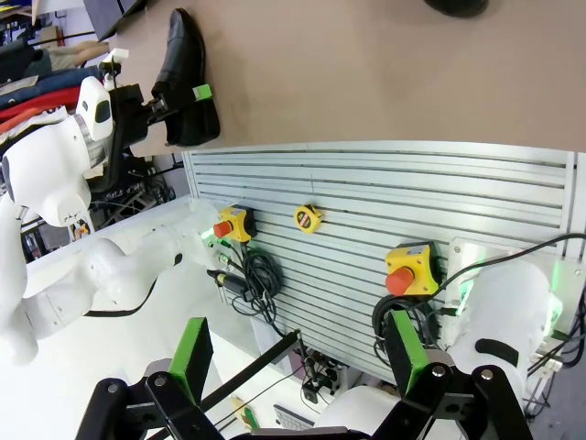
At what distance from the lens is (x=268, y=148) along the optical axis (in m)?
0.736

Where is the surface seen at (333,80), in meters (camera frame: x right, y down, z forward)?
(0.053, -0.190, 0.400)

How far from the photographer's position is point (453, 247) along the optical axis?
51.1cm

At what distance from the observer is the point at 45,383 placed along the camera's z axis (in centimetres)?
130.5

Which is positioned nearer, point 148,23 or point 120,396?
point 120,396

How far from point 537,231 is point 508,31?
304mm

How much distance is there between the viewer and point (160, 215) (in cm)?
195.7

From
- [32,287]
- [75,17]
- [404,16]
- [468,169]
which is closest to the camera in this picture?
[404,16]

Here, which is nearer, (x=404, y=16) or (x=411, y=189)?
(x=404, y=16)

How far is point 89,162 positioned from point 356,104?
1.217 ft

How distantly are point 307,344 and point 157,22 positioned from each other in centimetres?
93.3

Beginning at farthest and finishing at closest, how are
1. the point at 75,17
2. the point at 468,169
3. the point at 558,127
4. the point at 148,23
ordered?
the point at 75,17
the point at 148,23
the point at 468,169
the point at 558,127

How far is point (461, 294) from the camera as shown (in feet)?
1.655

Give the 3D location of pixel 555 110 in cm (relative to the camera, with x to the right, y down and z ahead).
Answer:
(25.6, -11.4, 23.7)

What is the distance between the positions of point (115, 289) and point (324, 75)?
0.654 meters

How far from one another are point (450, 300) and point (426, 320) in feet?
0.234

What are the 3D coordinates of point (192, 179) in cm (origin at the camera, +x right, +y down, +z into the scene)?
(-31.7, -15.4, 101.9)

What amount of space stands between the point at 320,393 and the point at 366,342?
247mm

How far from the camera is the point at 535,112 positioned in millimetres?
254

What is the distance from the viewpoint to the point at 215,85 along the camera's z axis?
55.7cm

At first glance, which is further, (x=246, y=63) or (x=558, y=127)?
(x=246, y=63)

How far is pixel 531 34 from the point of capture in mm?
220

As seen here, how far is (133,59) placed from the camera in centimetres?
73.5
